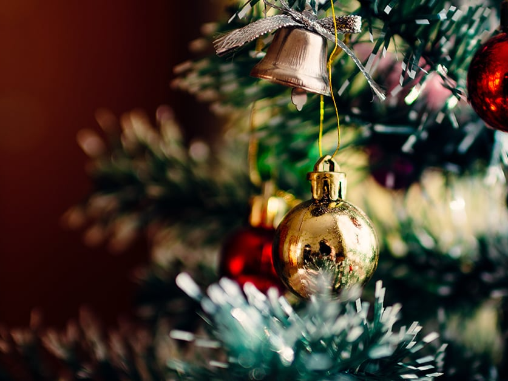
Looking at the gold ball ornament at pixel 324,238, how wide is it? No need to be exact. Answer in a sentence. To fit around the gold ball ornament at pixel 324,238, the fingers should spread 38 mm.
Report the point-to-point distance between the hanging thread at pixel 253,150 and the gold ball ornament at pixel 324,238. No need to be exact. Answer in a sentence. Measured in 3D, the distance from the hanging thread at pixel 253,150 to the gold ball ornament at pixel 324,238 is 104 mm.
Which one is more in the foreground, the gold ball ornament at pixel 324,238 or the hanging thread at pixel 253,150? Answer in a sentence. In the depth comparison of the gold ball ornament at pixel 324,238 and the hanging thread at pixel 253,150, the closer one is the gold ball ornament.
